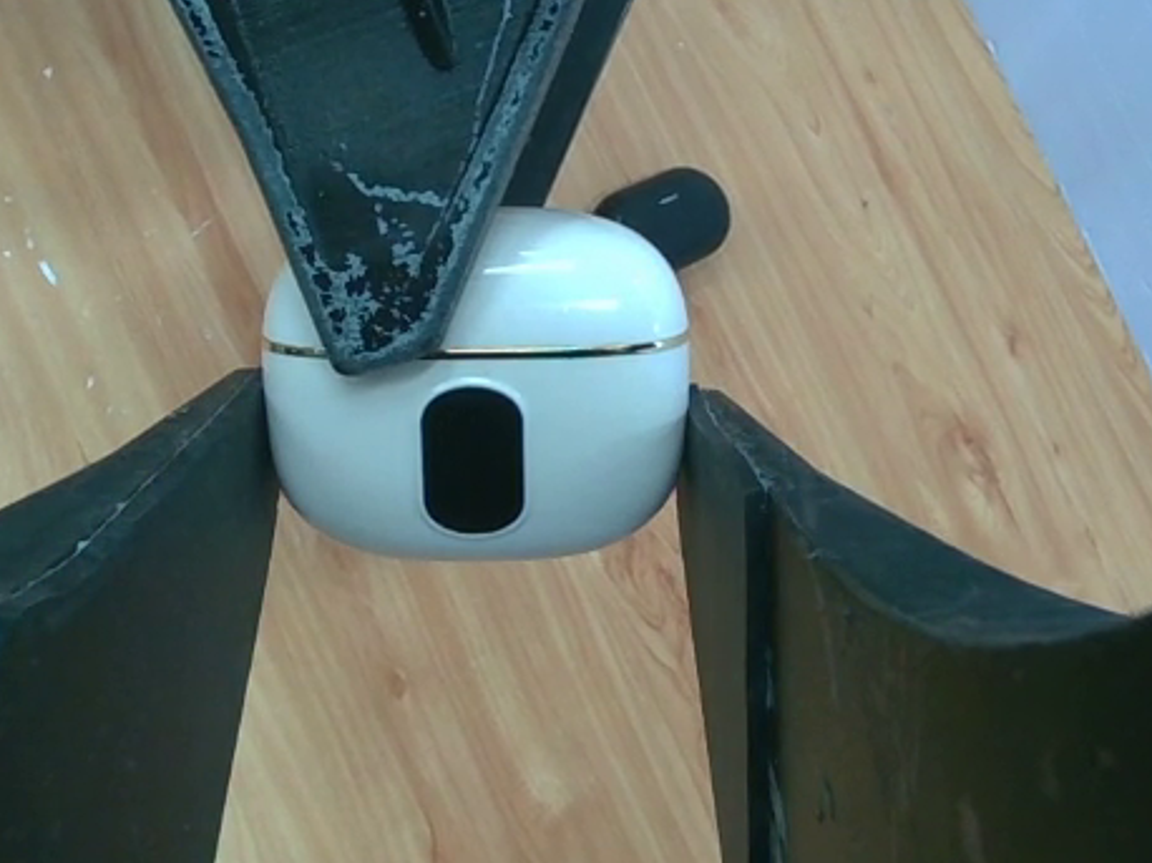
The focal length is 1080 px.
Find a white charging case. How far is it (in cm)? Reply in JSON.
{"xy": [489, 454], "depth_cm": 12.8}
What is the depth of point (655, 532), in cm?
41.8
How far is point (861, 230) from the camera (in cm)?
51.1
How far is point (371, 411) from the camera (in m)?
0.127
